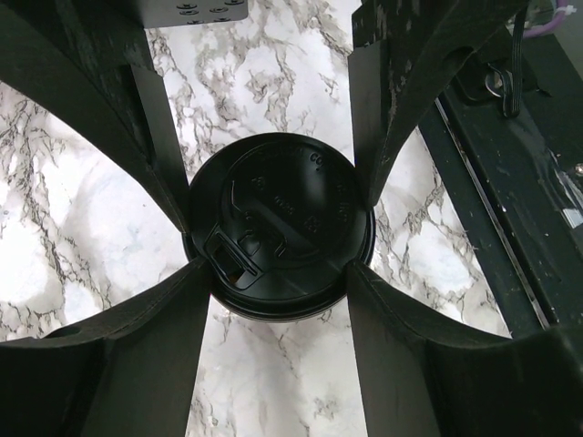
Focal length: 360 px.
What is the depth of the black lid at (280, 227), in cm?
16.3
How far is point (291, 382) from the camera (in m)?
0.242
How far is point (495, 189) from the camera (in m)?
0.292
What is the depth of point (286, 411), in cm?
23.6
